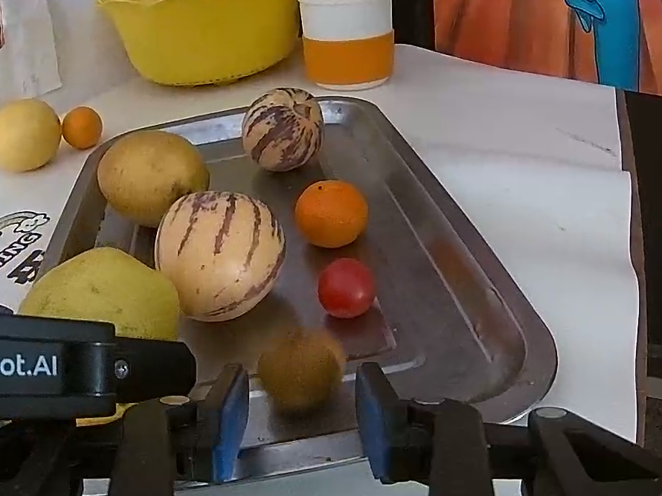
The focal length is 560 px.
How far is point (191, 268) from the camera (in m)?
0.204
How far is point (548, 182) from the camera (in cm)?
28.9
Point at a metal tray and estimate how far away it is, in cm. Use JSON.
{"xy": [450, 327], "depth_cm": 21.0}
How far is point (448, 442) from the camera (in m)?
0.080
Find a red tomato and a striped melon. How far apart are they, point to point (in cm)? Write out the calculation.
Red tomato: pixel (346, 283), depth ≈ 21.6 cm
Striped melon: pixel (219, 243), depth ≈ 20.6 cm
Difference across the image ≈ 5.1 cm
Depth difference = 21.6 − 20.6 = 1.0 cm
Straight-line distance = √(difference across the image² + depth difference²) = √(5.1² + 1.0²) = 5.2 cm
